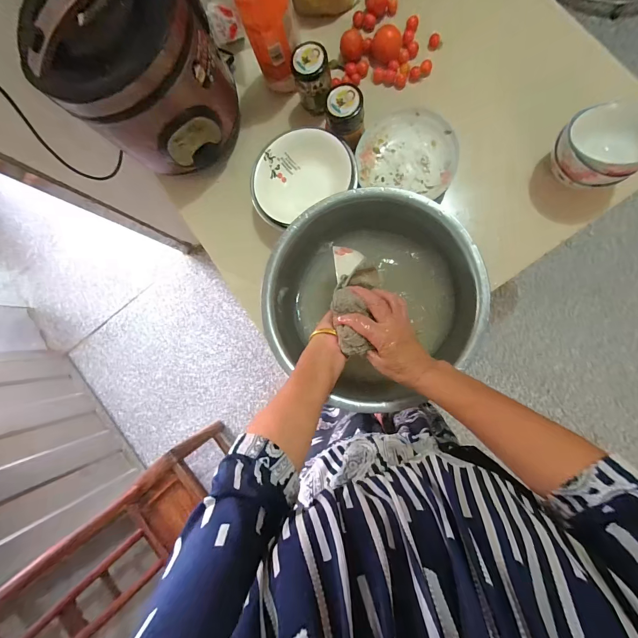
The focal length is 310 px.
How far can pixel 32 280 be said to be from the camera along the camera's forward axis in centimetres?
137.0

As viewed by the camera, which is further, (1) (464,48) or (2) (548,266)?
(2) (548,266)

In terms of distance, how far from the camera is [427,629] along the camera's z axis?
0.169 metres

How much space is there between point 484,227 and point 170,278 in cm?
114.9

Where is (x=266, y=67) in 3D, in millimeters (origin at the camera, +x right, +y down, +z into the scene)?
(-95, -455, 564)

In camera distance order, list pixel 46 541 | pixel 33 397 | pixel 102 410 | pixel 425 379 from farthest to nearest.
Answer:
pixel 102 410, pixel 33 397, pixel 46 541, pixel 425 379

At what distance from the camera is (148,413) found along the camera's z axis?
4.148 ft

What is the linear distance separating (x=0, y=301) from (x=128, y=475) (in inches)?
37.47

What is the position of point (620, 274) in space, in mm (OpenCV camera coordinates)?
(995, -146, 1029)

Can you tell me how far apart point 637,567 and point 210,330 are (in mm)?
1234

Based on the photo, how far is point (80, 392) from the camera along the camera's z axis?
1279 millimetres

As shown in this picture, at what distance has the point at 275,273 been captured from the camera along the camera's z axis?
1.702ft

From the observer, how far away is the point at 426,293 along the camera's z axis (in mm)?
546

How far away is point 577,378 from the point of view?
1.026 m

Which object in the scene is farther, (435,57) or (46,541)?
(46,541)

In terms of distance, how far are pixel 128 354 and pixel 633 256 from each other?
73.84 inches

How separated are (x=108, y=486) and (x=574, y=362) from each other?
5.534 feet

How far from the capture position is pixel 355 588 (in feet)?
0.633

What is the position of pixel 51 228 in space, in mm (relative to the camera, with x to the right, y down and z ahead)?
(-1181, -399, 1374)

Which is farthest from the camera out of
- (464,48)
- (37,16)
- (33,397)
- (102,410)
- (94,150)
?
(102,410)

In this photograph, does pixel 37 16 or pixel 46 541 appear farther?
pixel 46 541

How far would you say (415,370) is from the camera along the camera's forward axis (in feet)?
1.244

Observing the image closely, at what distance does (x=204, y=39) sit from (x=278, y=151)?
18.5 centimetres
